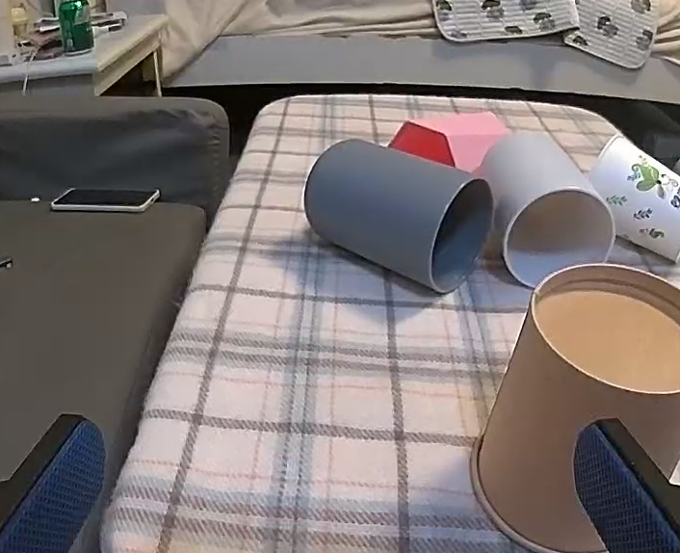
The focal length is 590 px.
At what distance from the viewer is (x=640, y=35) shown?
4.623ft

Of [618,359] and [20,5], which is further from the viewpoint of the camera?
[20,5]

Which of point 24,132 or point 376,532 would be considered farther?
point 24,132

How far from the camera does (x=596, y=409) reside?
0.556ft

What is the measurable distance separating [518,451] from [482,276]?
0.578 ft

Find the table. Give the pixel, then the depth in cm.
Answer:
(360, 464), 24.7 cm

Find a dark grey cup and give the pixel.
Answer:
[399,214]

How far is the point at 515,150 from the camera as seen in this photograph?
1.223ft

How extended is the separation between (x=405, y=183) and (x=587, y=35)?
1.406 m

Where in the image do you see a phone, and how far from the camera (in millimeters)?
(105,199), 862 millimeters

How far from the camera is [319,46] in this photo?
1.475 metres

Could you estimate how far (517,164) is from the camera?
0.359 m

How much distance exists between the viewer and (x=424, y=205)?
1.041 feet

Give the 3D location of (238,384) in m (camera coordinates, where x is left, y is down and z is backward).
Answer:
(0.050, 0.053, -0.287)

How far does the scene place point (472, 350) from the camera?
1.014ft

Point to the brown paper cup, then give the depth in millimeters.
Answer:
(591, 397), 169 millimeters

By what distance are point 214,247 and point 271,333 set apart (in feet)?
0.322

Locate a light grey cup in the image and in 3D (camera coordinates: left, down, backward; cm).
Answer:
(548, 223), at (-13.0, -3.2, -35.5)

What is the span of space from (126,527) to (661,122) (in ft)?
7.235

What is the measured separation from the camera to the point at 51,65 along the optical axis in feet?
3.267

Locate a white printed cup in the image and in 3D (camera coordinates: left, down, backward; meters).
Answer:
[649,199], at (-0.208, -0.050, -0.359)

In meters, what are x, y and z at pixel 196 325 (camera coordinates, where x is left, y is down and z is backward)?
(0.079, 0.027, -0.323)

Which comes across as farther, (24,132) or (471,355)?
(24,132)
